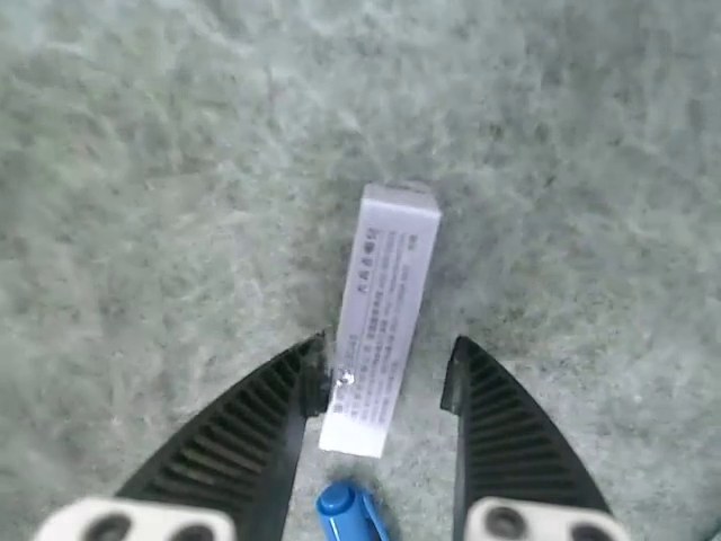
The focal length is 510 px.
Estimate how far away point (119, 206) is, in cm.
12.0
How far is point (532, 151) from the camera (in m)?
0.11
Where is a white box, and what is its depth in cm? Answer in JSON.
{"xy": [389, 293], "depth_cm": 11.0}
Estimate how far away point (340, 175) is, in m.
0.12
